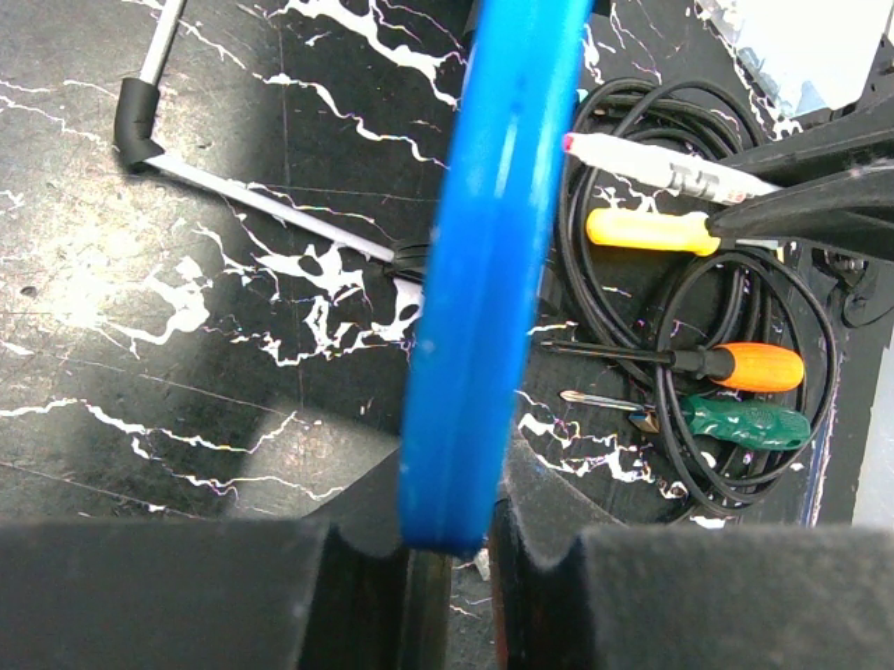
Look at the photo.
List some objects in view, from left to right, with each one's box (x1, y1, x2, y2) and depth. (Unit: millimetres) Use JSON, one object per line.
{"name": "silver metal rod", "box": [140, 0, 186, 85], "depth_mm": 196}
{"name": "silver metal rod", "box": [147, 154, 394, 262], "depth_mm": 209}
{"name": "orange screwdriver", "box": [542, 341, 805, 394], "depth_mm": 307}
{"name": "black cable", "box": [556, 78, 837, 516], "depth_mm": 355}
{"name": "green screwdriver", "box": [560, 389, 812, 451], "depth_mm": 314}
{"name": "yellow screwdriver", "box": [585, 208, 781, 260], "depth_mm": 276}

